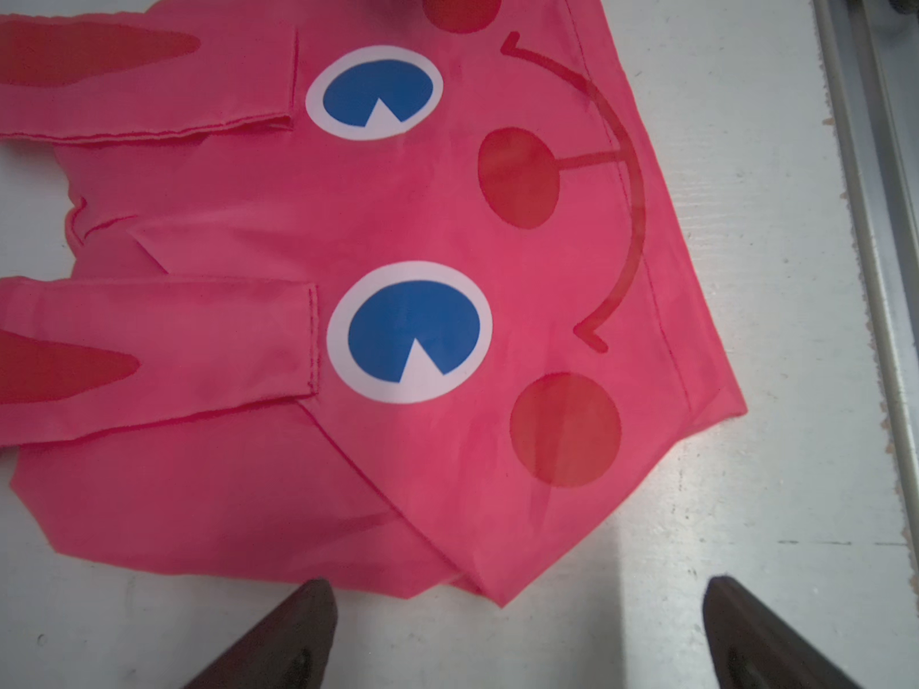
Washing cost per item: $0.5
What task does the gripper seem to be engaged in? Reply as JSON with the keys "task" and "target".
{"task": "handling or folding a fabric item", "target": "pink fabric item with a printed cartoon face"}
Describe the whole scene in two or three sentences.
A pink fabric item printed with a cartoon face, with blue and white eyes, red cheeks and long ear-like flaps, lies partly folded on a worn white surface. A metal rail or edge runs down the right side. Two dark gripper fingers show at the bottom of the view.
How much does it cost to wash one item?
$0.5
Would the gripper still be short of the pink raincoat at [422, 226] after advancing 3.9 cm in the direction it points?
yes
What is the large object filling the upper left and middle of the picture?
A pink fabric item with a cartoon face
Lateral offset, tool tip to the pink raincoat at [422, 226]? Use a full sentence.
The left/right gap between the gripper fingers and the pink raincoat at [422, 226] measures 2.5 cm to the left.
